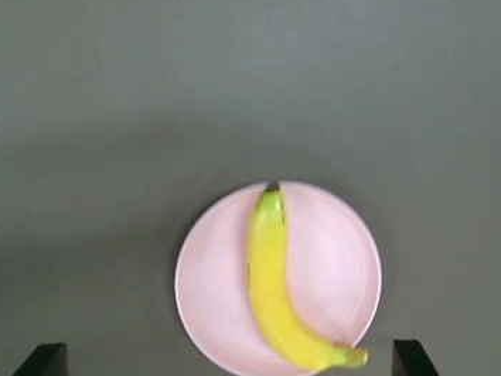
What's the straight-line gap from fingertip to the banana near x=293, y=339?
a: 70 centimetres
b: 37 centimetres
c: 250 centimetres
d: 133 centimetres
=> b: 37 centimetres
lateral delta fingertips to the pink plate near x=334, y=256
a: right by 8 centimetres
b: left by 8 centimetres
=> a: right by 8 centimetres
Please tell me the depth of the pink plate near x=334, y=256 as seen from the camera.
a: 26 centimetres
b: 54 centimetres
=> b: 54 centimetres
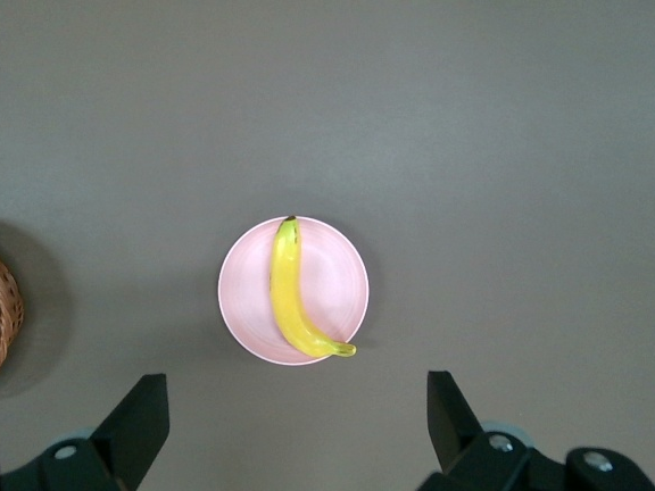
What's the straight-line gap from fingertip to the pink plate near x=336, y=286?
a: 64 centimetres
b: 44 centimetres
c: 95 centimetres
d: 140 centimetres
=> b: 44 centimetres
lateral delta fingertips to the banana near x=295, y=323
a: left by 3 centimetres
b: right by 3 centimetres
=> a: left by 3 centimetres
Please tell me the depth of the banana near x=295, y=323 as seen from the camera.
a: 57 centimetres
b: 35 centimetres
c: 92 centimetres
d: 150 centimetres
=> a: 57 centimetres
